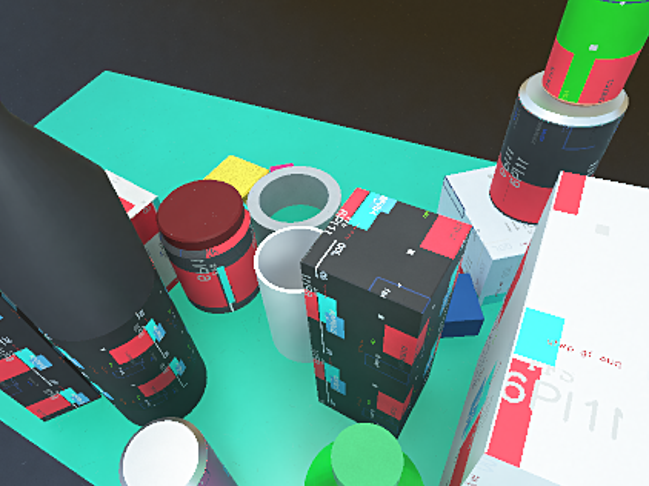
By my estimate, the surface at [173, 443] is 27 cm from the camera.
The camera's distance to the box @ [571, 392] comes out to 20 cm.
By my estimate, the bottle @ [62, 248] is 24 cm from the camera.
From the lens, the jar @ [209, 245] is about 41 cm away.
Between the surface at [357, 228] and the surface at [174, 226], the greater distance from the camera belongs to the surface at [174, 226].
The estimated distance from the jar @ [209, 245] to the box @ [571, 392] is 30 cm.
